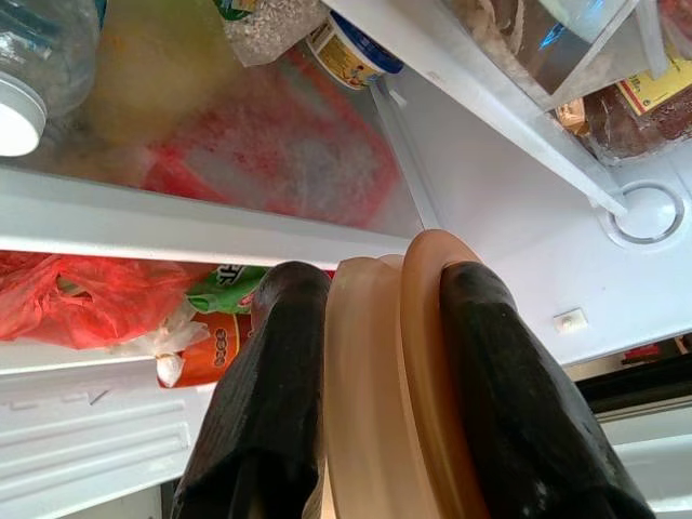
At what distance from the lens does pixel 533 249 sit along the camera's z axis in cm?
39.4

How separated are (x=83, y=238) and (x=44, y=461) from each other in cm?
42.1

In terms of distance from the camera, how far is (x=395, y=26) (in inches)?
4.07

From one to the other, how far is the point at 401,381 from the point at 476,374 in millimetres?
13

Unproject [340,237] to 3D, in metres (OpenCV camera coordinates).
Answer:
(-0.007, -0.014, 0.308)

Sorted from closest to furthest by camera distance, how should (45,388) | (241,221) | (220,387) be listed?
(220,387) → (241,221) → (45,388)

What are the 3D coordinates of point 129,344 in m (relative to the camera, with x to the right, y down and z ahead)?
(-0.180, 0.071, 0.356)

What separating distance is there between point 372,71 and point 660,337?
1.103ft

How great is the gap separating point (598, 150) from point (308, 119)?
0.225m

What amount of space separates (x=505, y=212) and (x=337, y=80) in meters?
0.204

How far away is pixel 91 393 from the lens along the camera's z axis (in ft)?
1.688

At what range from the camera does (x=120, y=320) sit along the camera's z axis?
1.049 feet

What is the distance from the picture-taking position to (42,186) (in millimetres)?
177

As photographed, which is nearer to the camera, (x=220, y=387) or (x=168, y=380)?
(x=220, y=387)

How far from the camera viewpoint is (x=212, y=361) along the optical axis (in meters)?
0.422

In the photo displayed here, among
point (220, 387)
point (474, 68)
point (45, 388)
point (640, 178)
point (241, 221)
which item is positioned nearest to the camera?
point (220, 387)

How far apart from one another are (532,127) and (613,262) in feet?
0.811

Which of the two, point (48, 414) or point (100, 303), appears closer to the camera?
point (100, 303)

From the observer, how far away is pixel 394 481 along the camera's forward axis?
0.062 metres

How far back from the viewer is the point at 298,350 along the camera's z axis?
6.6cm

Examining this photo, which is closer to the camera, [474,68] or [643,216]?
[474,68]

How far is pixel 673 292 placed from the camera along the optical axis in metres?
0.338

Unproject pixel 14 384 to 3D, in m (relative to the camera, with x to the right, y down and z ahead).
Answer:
(-0.349, 0.132, 0.453)
